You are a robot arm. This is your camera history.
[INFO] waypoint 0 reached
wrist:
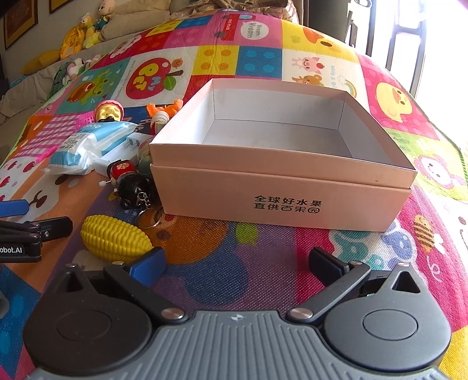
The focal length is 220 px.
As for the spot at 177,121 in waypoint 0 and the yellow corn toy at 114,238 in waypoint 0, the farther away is the spot at 177,121 in waypoint 0.
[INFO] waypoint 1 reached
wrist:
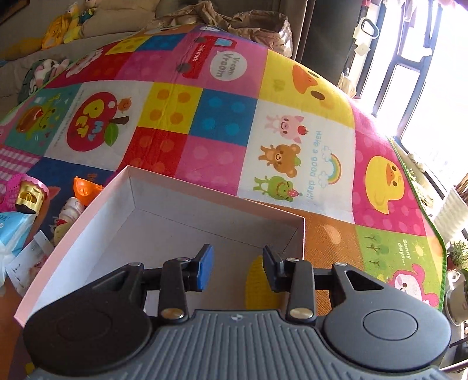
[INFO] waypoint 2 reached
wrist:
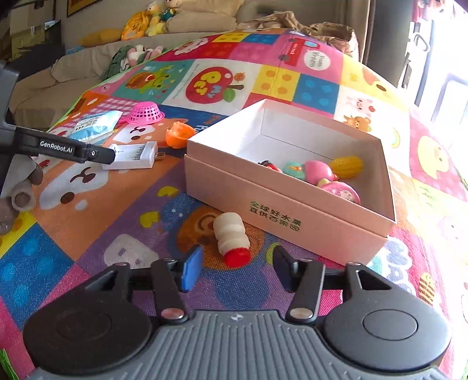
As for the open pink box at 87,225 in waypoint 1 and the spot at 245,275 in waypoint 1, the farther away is the spot at 245,275 in waypoint 1.
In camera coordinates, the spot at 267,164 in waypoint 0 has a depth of 12 cm.
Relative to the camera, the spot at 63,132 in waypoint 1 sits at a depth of 33 cm.
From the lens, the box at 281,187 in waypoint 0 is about 14 cm away.
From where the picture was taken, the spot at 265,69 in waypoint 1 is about 38 cm away.
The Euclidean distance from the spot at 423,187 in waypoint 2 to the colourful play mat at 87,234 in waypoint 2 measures 56 cm.
